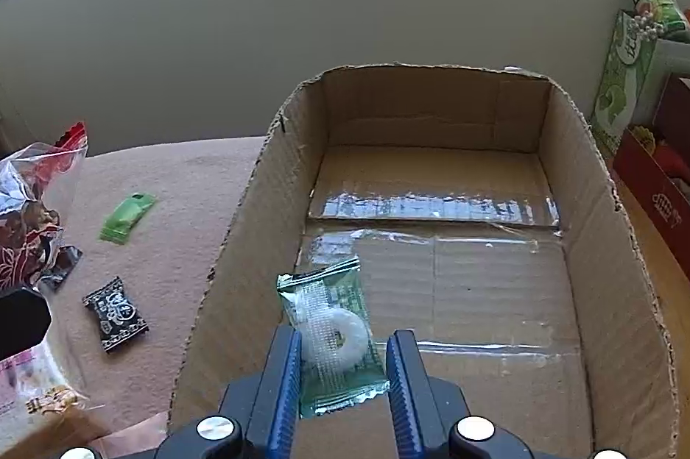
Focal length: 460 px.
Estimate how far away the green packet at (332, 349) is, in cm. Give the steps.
Physical span ≈ 3.9 cm
Edge pixels: (314, 272), (346, 407)
Span in pixels = √((346 - 314)² + (407 - 272)²) = 139 px
Distance = focal length · physical span / span in pixels = 460 · 3.9 / 139 = 12.9 cm
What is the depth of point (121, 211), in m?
0.295
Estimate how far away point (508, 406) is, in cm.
17.9
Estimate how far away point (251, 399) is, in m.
0.089
